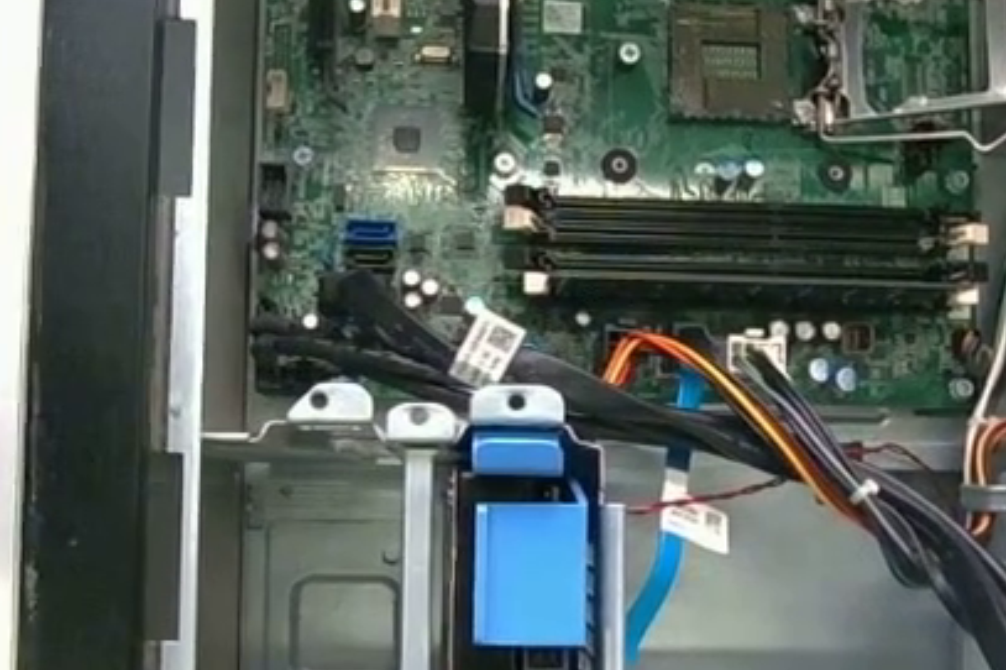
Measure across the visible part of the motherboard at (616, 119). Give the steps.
True size ≈ 22.3 cm
Opposite edges: (258, 119), (923, 119)
Apparent size = 923 - 258 = 665 px
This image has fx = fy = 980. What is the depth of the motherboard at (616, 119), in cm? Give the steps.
Depth = focal length * true size / apparent size = 980 * 22.3 / 665 = 32.9 cm
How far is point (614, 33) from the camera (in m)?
0.333
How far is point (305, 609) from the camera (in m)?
0.330
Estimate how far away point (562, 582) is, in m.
0.181
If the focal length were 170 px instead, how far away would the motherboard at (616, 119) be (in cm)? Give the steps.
Depth = focal length * true size / apparent size = 170 * 22.3 / 665 = 5.7 cm
